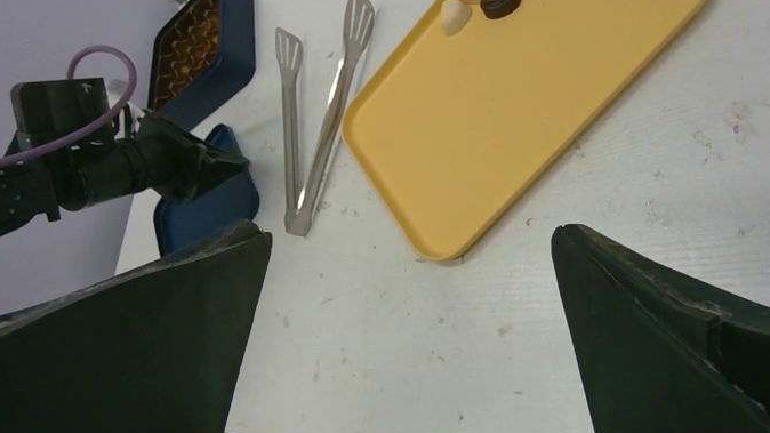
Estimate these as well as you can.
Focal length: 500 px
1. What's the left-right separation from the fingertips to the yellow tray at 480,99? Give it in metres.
right by 0.058 m
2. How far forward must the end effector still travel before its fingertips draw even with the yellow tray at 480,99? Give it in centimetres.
about 24.5 cm
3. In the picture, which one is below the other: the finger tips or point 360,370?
point 360,370
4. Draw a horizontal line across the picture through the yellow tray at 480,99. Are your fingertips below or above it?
below
